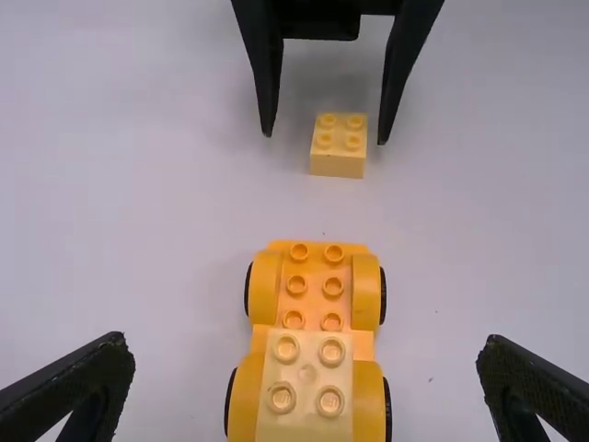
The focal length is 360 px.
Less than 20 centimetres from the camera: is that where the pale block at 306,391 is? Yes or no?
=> yes
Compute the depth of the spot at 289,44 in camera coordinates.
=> 29.4 centimetres
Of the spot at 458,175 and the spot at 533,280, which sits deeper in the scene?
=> the spot at 458,175
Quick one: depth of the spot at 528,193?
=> 20.6 centimetres
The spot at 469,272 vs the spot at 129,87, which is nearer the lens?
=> the spot at 469,272
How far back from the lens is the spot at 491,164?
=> 21.9 centimetres
